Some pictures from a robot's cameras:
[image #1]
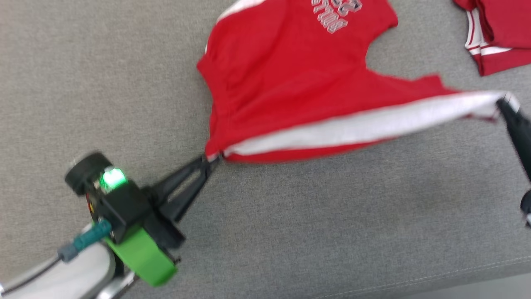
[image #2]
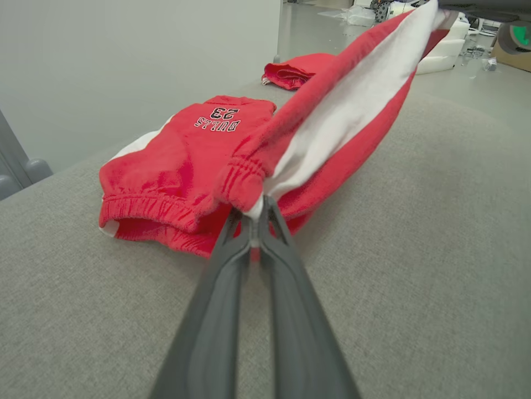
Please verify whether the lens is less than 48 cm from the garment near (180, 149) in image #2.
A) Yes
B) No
A
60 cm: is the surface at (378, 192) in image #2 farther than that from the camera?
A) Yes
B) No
B
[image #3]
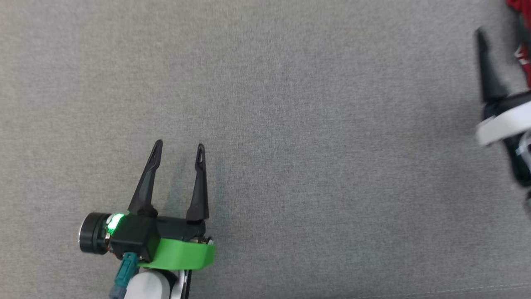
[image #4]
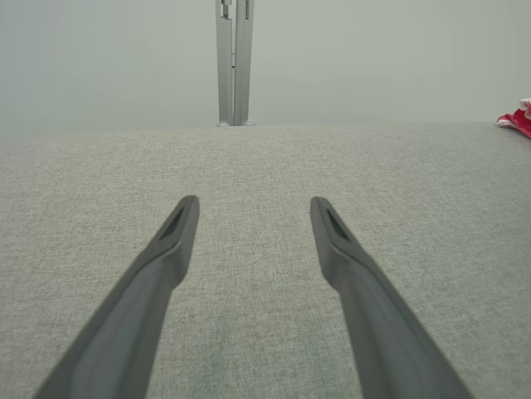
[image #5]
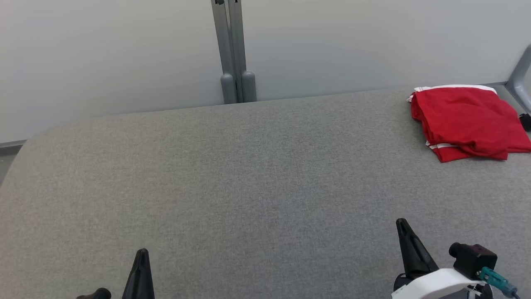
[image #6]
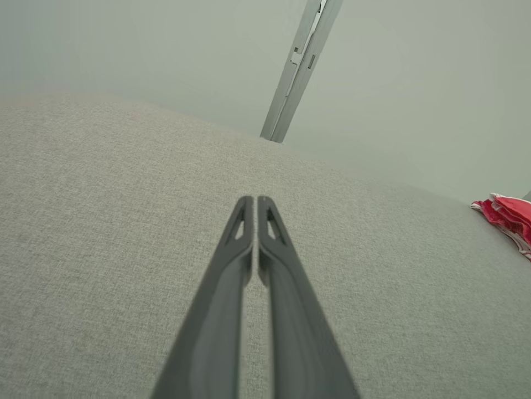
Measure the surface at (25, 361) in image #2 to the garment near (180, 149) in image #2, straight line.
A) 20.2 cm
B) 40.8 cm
A
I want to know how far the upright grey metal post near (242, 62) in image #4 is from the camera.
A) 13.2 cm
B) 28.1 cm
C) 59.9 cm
C
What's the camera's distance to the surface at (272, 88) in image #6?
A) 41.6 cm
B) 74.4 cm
B
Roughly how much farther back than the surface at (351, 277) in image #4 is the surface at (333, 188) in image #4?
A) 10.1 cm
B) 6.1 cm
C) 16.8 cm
C
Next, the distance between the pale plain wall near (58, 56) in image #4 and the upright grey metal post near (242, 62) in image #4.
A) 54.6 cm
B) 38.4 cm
B
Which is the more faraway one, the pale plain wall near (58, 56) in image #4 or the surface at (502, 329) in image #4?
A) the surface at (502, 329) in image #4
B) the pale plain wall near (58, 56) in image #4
B
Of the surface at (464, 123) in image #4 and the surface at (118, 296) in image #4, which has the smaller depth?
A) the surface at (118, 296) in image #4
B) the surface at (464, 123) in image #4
A
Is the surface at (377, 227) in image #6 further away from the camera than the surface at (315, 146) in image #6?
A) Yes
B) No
B
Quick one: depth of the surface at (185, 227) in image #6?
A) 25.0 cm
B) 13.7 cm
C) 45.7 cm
A
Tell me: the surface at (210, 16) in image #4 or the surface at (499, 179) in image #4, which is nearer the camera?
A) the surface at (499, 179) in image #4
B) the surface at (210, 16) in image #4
A
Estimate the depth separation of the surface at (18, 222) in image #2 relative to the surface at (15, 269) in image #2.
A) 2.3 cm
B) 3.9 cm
B
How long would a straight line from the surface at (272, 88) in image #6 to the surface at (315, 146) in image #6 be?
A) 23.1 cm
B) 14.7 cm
A
